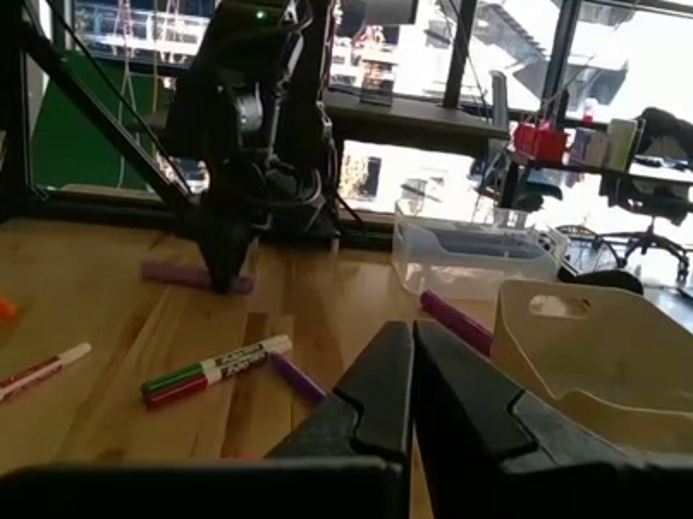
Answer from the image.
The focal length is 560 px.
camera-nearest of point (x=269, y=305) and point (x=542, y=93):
point (x=269, y=305)
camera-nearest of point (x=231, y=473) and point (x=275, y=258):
point (x=231, y=473)
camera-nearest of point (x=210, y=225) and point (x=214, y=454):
point (x=214, y=454)
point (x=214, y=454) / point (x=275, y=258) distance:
36.4 centimetres
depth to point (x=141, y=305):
53.9 centimetres
